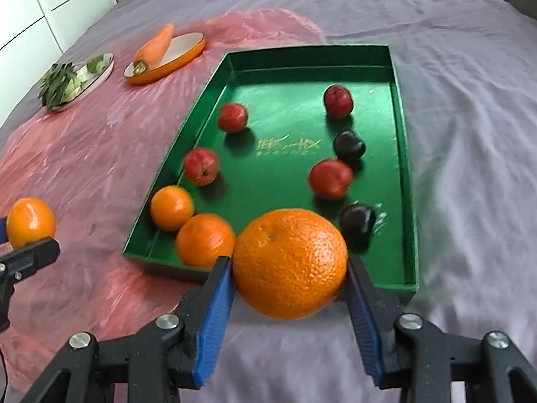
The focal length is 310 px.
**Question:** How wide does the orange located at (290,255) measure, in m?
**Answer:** 0.042

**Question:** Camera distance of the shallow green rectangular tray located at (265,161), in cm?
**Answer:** 28.6

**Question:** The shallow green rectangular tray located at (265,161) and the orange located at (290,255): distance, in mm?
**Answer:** 191

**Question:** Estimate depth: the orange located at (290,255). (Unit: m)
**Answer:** 0.102

